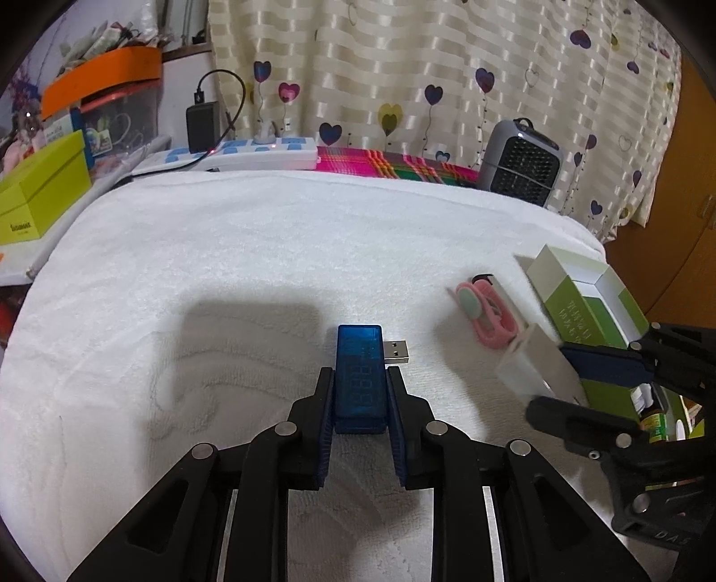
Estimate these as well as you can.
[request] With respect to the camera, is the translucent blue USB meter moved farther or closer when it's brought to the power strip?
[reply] Farther.
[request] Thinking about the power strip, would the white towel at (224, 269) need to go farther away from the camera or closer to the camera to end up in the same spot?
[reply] Farther.
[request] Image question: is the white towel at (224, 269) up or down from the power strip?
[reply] Down.
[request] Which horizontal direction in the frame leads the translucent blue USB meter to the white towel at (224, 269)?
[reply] Left.
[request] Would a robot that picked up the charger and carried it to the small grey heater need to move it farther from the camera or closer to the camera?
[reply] Farther.
